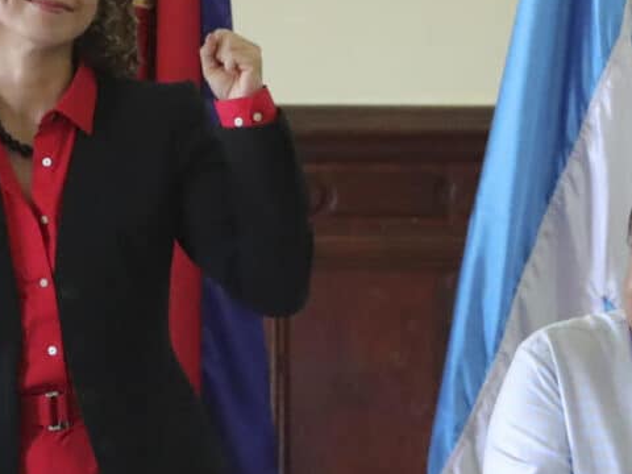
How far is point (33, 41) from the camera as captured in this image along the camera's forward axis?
4.22 metres

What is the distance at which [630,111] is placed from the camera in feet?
20.6

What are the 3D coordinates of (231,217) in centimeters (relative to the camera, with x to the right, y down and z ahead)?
(-11, -2, 421)

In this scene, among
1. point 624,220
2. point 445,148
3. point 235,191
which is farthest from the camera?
point 445,148

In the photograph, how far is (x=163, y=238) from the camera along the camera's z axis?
4.28 m

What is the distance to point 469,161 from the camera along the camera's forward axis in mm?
9152

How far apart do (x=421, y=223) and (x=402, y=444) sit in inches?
24.4

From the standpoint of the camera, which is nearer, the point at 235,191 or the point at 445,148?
the point at 235,191

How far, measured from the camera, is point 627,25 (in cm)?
631

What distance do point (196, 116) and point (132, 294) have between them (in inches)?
11.6

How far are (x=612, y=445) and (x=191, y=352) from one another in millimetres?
2064

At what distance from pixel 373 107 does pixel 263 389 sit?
2.66 meters

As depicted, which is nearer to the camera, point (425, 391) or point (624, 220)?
point (624, 220)

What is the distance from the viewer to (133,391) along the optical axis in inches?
163

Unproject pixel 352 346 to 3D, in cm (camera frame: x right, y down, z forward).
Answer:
(10, 31, 917)

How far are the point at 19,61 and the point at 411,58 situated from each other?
5.20m

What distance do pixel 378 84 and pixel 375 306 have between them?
2.24 feet

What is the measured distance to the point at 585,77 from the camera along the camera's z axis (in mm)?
6365

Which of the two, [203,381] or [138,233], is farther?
[203,381]

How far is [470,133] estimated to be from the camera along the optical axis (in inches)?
358

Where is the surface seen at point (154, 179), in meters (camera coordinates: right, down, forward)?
(-0.21, -0.07, 4.23)

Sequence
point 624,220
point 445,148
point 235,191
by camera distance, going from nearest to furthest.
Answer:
point 235,191
point 624,220
point 445,148

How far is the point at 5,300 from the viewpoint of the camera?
13.5ft
